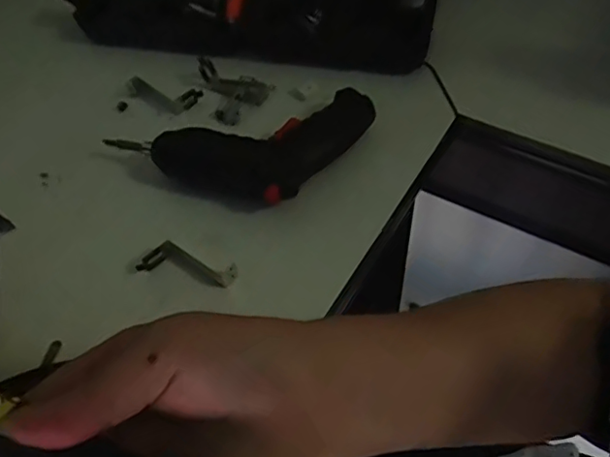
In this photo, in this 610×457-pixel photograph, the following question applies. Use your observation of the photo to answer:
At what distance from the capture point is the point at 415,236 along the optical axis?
69.1cm

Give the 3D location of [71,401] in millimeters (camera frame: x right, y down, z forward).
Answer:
(-77, 57, 189)

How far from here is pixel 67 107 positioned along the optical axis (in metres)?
0.525

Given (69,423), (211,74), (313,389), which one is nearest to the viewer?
(69,423)

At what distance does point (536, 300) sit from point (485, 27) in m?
0.324

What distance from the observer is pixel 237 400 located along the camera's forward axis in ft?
0.667

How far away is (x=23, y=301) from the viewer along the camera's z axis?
1.300 feet

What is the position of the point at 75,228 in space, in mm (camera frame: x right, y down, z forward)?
(-173, 0, 434)

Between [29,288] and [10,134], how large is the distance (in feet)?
0.575

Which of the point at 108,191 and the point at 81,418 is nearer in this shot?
the point at 81,418

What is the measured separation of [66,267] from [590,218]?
0.430 m

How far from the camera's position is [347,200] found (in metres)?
0.443

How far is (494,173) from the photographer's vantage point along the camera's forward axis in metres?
0.523

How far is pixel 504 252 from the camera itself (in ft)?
2.063

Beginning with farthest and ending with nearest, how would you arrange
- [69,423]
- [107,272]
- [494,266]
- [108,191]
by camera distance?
[494,266], [108,191], [107,272], [69,423]

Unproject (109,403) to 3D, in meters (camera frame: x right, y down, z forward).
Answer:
(-0.065, 0.058, 0.192)

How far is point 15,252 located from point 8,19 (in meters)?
0.330

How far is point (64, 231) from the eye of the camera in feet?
1.416

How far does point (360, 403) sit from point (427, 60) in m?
0.375

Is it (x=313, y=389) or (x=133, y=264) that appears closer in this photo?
(x=313, y=389)

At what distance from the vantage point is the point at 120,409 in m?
0.193

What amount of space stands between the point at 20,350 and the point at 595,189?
440 mm

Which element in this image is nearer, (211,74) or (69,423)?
(69,423)
